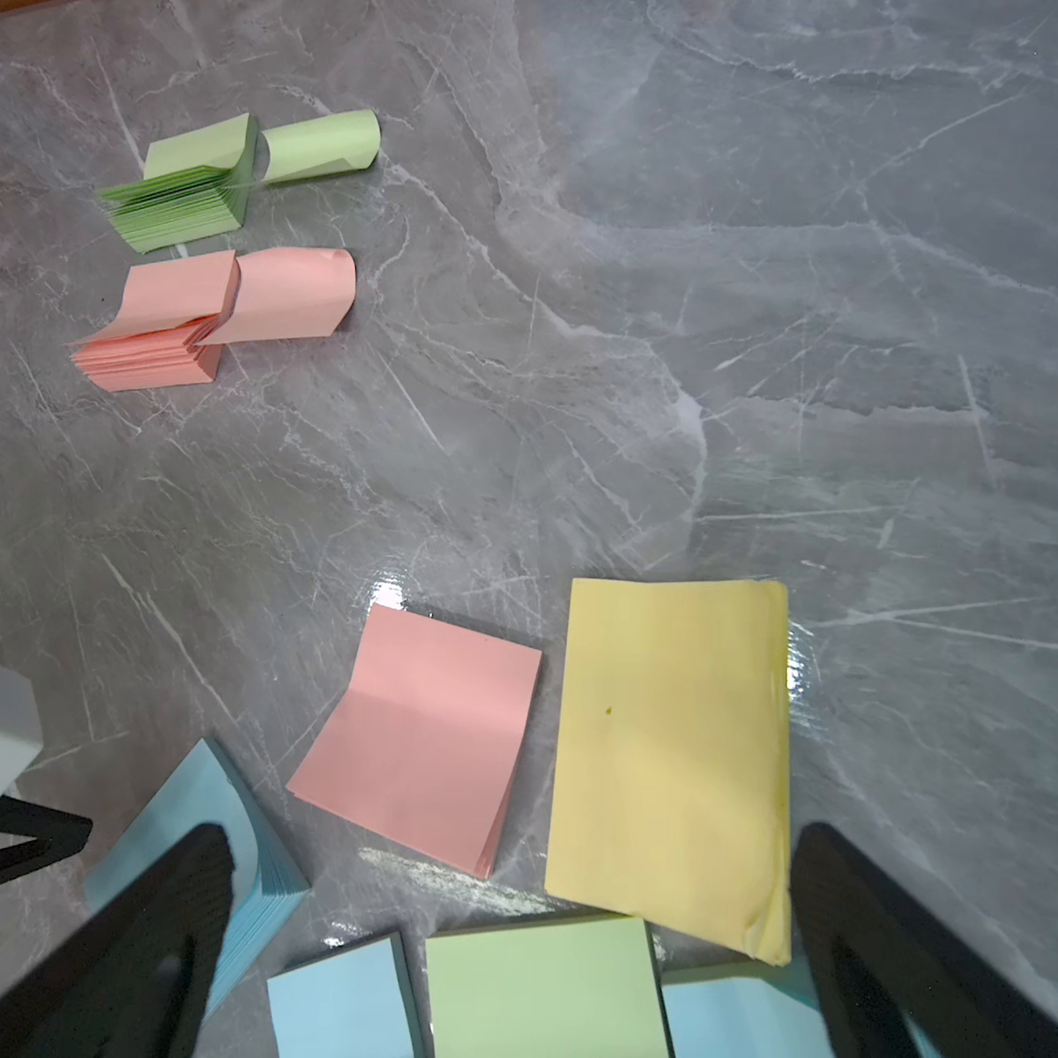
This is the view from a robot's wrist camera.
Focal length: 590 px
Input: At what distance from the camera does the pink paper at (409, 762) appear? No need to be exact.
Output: 222 mm.
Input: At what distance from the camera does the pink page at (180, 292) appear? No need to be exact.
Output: 344 mm.
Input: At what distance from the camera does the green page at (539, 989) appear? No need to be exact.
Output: 194 mm.
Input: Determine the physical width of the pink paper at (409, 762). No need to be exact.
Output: 76 mm.
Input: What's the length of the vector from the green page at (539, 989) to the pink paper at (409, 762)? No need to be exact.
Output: 81 mm.
